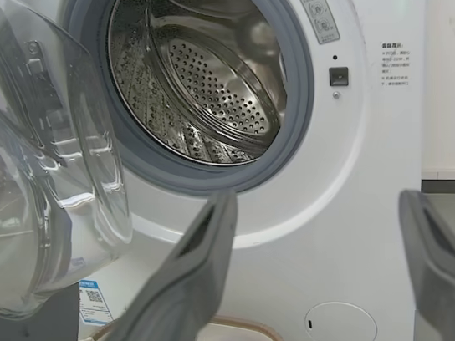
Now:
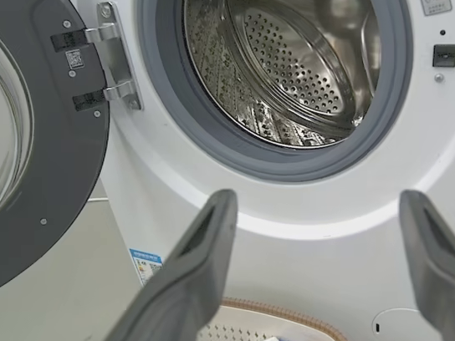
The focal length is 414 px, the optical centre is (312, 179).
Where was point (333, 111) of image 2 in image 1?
[260, 131]
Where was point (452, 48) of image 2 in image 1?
[344, 69]
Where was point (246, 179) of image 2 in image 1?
[177, 196]
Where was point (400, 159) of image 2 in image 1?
[310, 169]
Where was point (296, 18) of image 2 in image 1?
[218, 47]
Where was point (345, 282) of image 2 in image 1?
[276, 285]
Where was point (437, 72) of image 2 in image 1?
[334, 90]
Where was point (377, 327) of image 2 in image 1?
[310, 323]
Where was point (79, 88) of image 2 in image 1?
hidden
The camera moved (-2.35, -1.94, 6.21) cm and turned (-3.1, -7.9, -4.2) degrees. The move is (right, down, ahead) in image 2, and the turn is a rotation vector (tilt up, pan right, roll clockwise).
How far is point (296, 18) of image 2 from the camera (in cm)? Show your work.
Match in image 1: (218, 47)
Lens distortion: small
With the camera's turn undone = (218, 47) rotated by (3.1, 7.9, 4.2) degrees = (286, 20)
Parallax in x = 286 - 296 = -10 px
Pixels from centre = 286 - 312 = -26 px
Depth = (focal length × move right - pixels from centre × move ahead) / parallax = (414 × (-2.35) - (-26) × 6.21) / (-10) = (-972.9 - (-161.46)) / (-10) = -811.44 / (-10) = 81.1 cm
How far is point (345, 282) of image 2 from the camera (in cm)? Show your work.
Match in image 1: (276, 285)
Lens distortion: small
With the camera's turn undone = (276, 285) rotated by (3.1, 7.9, 4.2) degrees = (327, 260)
Parallax in y = 260 - 282 = -22 px
Pixels from centre = 260 - 179 = 81 px
Depth = (focal length × move down - pixels from centre × move ahead) / parallax = (414 × (-1.94) - 81 × 6.21) / (-22) = (-803.16 - 503.01) / (-22) = -1306.17 / (-22) = 59.4 cm
